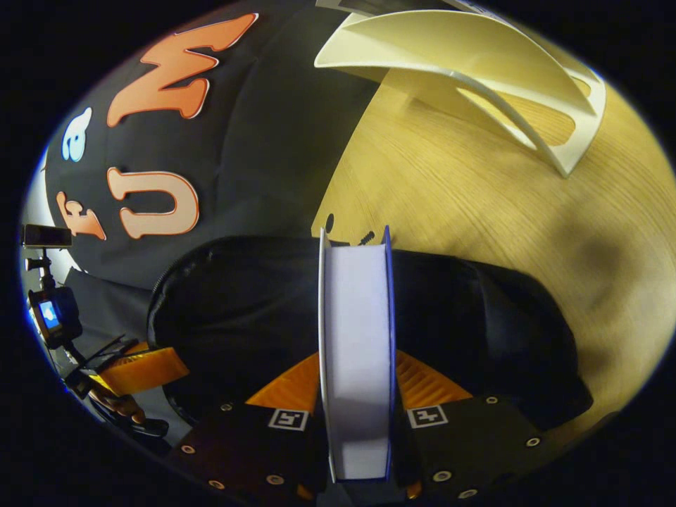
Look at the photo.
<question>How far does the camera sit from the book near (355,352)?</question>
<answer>Approx. 10.0cm.</answer>
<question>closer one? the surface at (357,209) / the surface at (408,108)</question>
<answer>The surface at (408,108).</answer>
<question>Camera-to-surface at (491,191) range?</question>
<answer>Approx. 16.5cm.</answer>
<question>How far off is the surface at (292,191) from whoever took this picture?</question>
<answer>Approx. 64.1cm.</answer>
